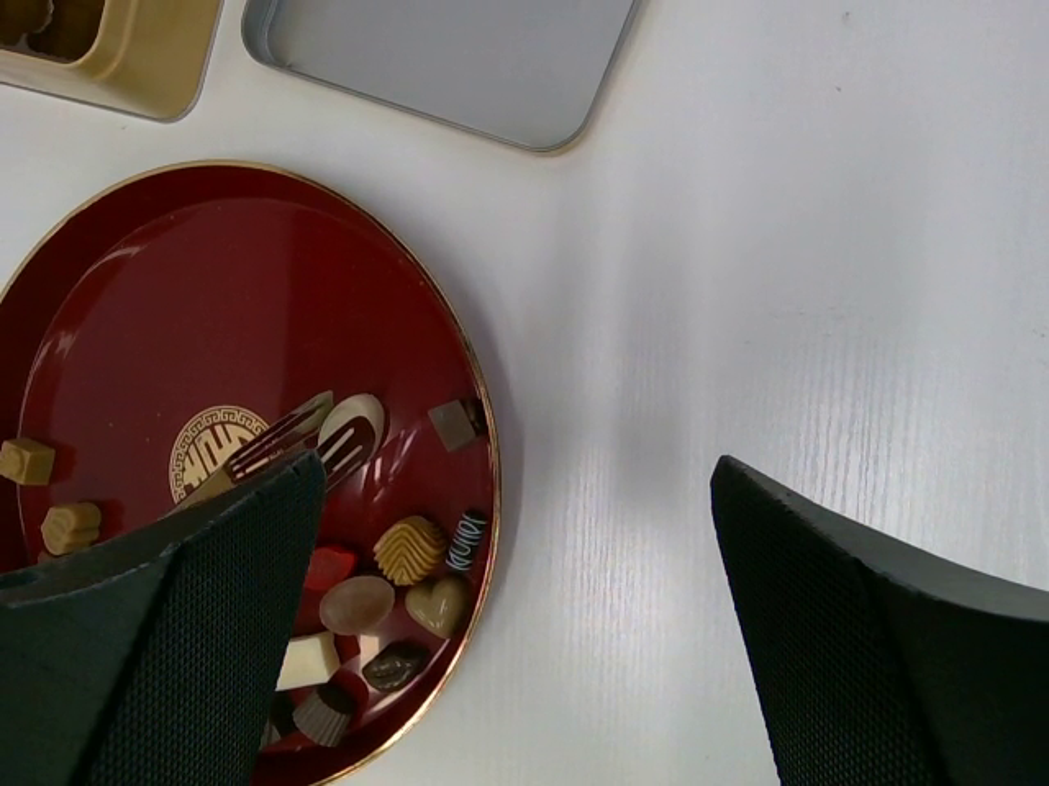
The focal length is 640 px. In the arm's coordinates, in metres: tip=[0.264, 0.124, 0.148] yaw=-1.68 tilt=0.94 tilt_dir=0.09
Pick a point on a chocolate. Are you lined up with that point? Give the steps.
Chocolate: at (399, 664)
Going straight down, the gripper lands at: (603, 445)
Error right in the image ≈ -0.091 m
Error up in the image ≈ -0.099 m
Image right, in the arm's axes = (cos(yaw), sin(yaw)) = (cos(-1.68), sin(-1.68)) = (-0.109, -0.994)
Image up, in the arm's axes = (-sin(yaw), cos(yaw)) = (0.994, -0.109)
Move = error right × image right + error up × image up = -0.091 × (-0.109, -0.994) + (-0.099) × (0.994, -0.109) = (-0.088, 0.101) m
Target = tip + move = (0.264, 0.124) + (-0.088, 0.101) = (0.176, 0.225) m
Distance to move = √((-0.088)² + 0.101²) = 0.134 m
Lined up (within 0.02 m)? 0.134 ≥ 0.02, so no
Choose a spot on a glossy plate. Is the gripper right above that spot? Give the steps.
Glossy plate: at (208, 295)
Going straight down, the gripper lands at: (603, 445)
Error right in the image ≈ -0.200 m
Error up in the image ≈ 0.074 m
Image right, in the arm's axes = (cos(yaw), sin(yaw)) = (cos(-1.68), sin(-1.68)) = (-0.109, -0.994)
Image up, in the arm's axes = (-sin(yaw), cos(yaw)) = (0.994, -0.109)
Move = error right × image right + error up × image up = -0.200 × (-0.109, -0.994) + 0.074 × (0.994, -0.109) = (0.095, 0.191) m
Target = tip + move = (0.264, 0.124) + (0.095, 0.191) = (0.359, 0.315) m
Distance to move = √(0.095² + 0.191²) = 0.213 m
Lined up (within 0.02 m)? 0.213 ≥ 0.02, so no
